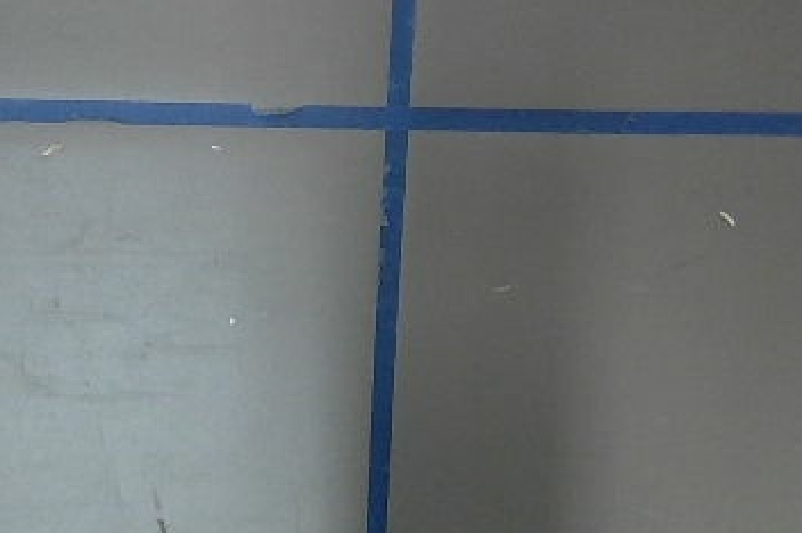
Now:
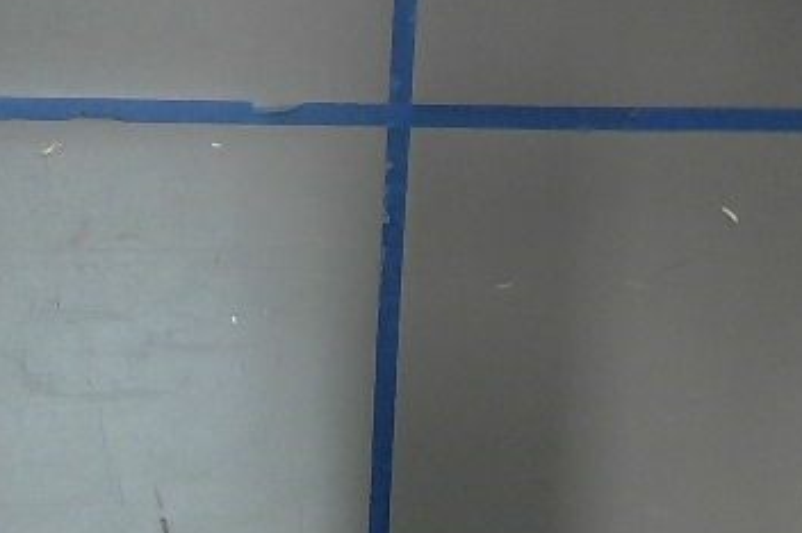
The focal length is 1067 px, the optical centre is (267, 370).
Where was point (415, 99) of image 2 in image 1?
[413, 101]
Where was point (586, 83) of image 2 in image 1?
[584, 86]
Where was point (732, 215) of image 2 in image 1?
[729, 219]
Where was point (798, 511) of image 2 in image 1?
[795, 514]
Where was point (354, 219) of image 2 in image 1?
[352, 222]
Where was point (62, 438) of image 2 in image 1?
[61, 439]
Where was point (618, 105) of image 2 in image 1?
[616, 109]
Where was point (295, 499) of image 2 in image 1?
[292, 501]
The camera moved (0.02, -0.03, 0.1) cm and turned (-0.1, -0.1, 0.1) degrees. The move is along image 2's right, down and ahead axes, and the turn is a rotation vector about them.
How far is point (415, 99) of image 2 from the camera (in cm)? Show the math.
In image 1: (413, 101)
Lens distortion: small
With the camera's turn undone = (413, 101) rotated by (0.1, 0.1, -0.1) degrees = (414, 99)
Shift in x = 414 - 415 = -1 px, too small to triangulate
Estimated depth ≈ 46.1 cm
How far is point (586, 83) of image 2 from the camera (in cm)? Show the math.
In image 1: (584, 86)
Lens distortion: small
With the camera's turn undone = (584, 86) rotated by (0.1, 0.1, -0.1) degrees = (586, 83)
Shift in x = 586 - 586 = 0 px, too small to triangulate
Estimated depth ≈ 45.7 cm
